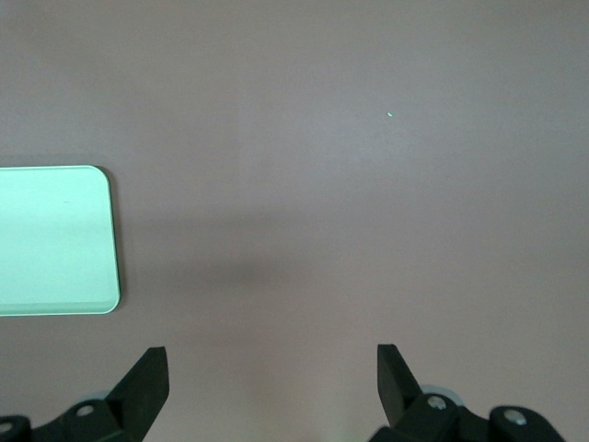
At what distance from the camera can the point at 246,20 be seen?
57.1 cm

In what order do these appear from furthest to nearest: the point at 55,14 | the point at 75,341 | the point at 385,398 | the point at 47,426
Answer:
the point at 75,341
the point at 55,14
the point at 385,398
the point at 47,426

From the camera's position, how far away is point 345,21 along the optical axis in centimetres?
56.9

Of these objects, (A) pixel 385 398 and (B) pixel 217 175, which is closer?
(A) pixel 385 398

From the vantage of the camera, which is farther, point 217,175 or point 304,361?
point 304,361

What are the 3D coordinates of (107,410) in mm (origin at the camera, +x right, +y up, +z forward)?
(-56, -55, 104)

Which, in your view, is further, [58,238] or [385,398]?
[58,238]

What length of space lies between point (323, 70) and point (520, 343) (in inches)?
23.66

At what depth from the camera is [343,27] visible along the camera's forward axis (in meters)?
0.571

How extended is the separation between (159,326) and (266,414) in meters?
0.265

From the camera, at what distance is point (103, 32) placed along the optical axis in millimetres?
577

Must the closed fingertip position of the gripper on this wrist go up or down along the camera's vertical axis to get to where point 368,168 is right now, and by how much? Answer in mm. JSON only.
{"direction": "up", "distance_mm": 152}

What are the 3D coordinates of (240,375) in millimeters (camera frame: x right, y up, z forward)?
(-106, -287, 667)

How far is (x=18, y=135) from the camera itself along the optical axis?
60.5 centimetres

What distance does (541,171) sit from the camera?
0.601 m

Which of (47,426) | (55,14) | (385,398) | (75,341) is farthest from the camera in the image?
(75,341)

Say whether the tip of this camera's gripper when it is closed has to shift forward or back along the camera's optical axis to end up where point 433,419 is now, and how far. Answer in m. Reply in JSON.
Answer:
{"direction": "back", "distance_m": 0.067}

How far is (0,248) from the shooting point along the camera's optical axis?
2.064ft

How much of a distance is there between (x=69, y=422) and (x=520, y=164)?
27.02 inches

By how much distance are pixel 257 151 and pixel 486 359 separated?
1.851 ft

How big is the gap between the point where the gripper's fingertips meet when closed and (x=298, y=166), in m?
0.469

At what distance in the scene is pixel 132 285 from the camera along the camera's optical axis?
64.3 cm

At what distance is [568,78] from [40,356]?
1.055 metres

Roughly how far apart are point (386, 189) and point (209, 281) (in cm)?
35.3

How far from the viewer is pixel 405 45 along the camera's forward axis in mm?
574

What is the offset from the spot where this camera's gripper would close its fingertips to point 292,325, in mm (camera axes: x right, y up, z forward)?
(2, -128, 487)

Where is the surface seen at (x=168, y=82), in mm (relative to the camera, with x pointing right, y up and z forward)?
(-212, 232, 588)
